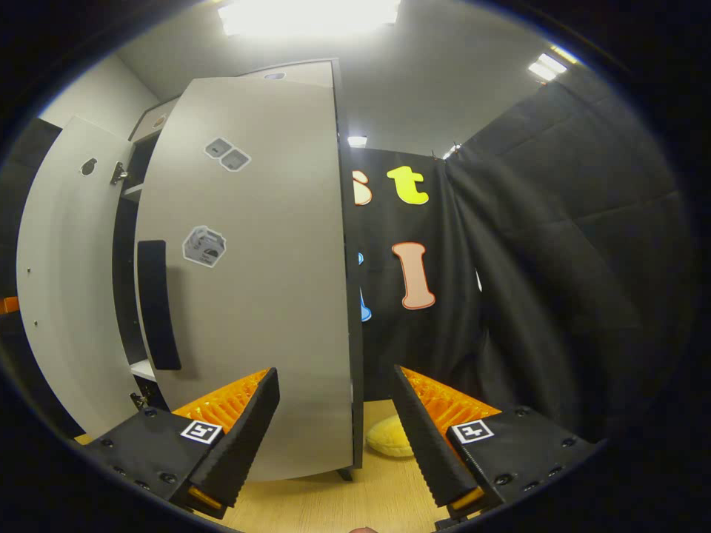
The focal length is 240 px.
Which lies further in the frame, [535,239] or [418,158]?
[418,158]

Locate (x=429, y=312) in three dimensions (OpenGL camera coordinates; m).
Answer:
(0.297, -0.207, -0.901)

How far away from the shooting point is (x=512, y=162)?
66.9cm

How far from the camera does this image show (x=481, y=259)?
872 mm

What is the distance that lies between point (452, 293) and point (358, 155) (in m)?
0.88

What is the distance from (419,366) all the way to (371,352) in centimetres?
22.2

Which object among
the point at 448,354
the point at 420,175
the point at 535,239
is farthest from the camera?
the point at 420,175

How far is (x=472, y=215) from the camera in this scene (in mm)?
923

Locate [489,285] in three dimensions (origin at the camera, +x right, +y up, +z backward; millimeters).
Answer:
(534, -80, -827)

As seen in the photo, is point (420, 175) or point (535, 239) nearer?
point (535, 239)

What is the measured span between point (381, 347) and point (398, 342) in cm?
7.1

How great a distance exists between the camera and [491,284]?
81.6 centimetres

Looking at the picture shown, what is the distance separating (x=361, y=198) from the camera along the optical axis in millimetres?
998

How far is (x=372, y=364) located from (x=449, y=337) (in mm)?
341

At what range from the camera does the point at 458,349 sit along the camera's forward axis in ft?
2.89

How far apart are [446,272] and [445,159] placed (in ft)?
2.31

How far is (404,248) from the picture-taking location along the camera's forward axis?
0.95 meters

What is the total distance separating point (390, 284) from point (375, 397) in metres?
0.53

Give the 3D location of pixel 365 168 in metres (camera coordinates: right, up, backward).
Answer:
(0.057, 0.543, -1.067)

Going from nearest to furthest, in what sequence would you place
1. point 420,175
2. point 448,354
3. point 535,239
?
point 535,239 → point 448,354 → point 420,175

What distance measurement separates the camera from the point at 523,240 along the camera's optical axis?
668 mm

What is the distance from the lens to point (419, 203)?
1.02m

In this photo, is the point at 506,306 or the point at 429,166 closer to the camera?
the point at 506,306
